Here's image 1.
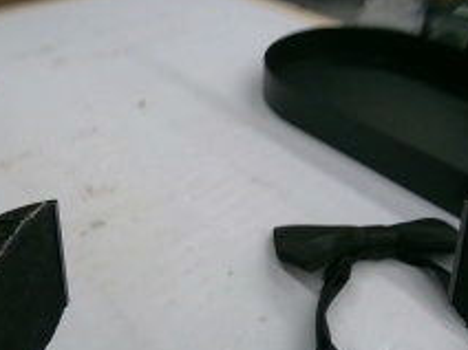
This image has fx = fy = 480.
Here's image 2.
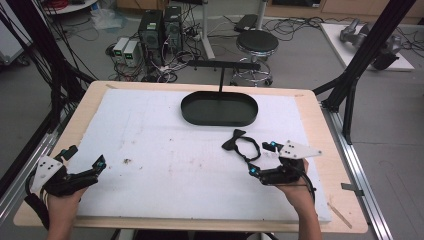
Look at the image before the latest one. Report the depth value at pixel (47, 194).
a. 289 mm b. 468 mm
a
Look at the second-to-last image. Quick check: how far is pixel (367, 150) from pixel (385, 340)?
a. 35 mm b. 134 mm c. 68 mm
b
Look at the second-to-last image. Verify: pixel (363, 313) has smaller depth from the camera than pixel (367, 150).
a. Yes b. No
a
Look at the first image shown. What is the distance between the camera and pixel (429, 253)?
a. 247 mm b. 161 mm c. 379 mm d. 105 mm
a
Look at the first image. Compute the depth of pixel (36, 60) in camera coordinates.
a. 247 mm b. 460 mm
b
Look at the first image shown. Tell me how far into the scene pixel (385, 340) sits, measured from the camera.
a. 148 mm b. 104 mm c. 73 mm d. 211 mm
d
